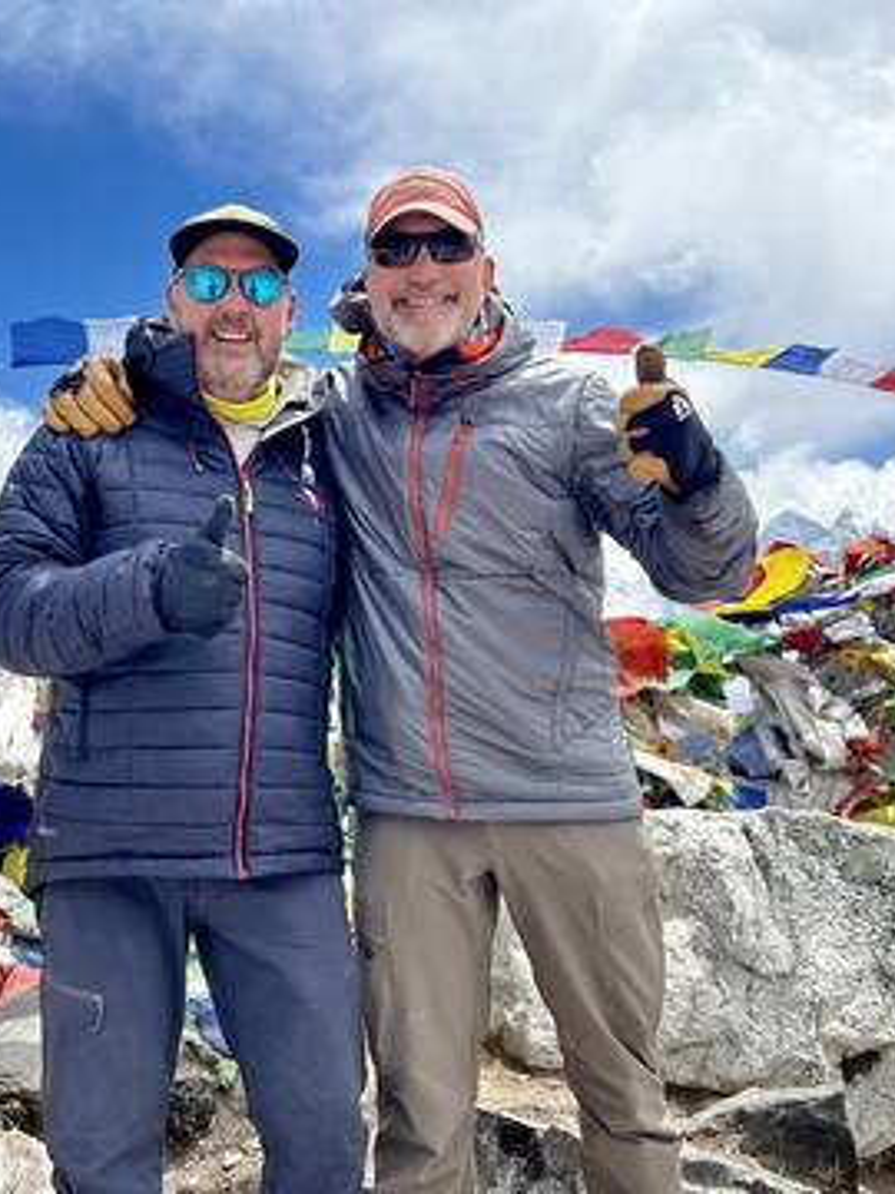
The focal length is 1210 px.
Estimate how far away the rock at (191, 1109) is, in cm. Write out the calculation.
Opposite edges: (190, 1077), (183, 1150)
Physical size: about 28.6 cm
Apparent size = sqrt((190 - 183)^2 + (1150 - 1077)^2) = 73 px
Depth = focal length * physical size / apparent size = 1210 * 28.6 / 73 = 474.1 cm
